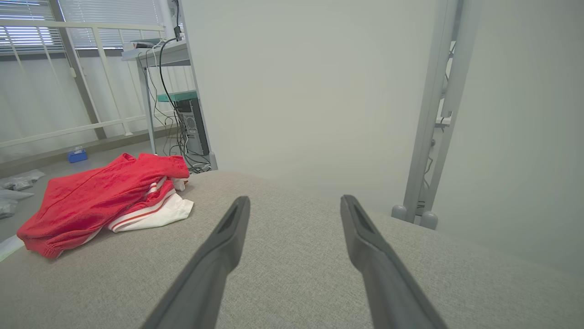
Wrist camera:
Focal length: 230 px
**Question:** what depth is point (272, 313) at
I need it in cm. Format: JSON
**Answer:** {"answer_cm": 22}

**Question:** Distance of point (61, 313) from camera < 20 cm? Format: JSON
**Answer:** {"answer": false}

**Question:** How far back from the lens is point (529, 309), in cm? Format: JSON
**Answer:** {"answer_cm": 21}

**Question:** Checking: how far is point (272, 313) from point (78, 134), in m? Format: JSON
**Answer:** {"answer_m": 3.05}

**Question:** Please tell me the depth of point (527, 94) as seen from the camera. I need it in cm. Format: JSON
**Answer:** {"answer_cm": 39}

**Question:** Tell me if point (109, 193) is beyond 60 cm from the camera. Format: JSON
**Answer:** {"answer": false}

